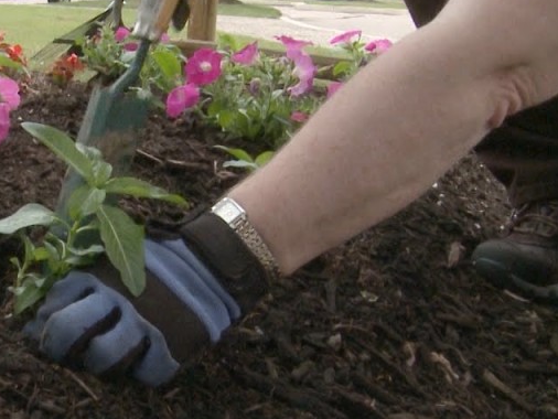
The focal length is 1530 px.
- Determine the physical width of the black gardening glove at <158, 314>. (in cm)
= 10.7
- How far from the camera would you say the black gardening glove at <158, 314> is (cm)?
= 124.1
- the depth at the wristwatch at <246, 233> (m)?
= 1.245
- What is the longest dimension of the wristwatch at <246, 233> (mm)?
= 77
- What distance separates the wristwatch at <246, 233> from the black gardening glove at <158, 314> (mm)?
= 98
